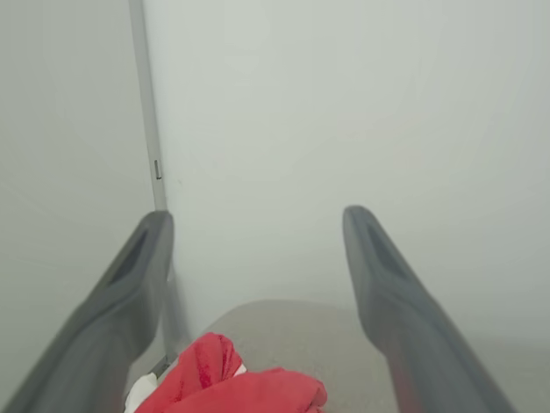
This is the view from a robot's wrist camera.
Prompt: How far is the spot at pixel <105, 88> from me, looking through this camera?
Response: 64.7 centimeters

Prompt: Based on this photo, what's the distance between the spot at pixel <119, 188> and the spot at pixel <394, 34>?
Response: 48.1 centimeters

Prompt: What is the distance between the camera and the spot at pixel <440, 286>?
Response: 63.9 centimeters

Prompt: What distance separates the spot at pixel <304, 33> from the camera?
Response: 60.8 centimeters

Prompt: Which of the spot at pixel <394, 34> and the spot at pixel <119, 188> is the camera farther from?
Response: the spot at pixel <119, 188>

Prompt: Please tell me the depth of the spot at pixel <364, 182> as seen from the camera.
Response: 64.2 centimeters

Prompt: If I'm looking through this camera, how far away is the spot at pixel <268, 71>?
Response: 64.7 centimeters

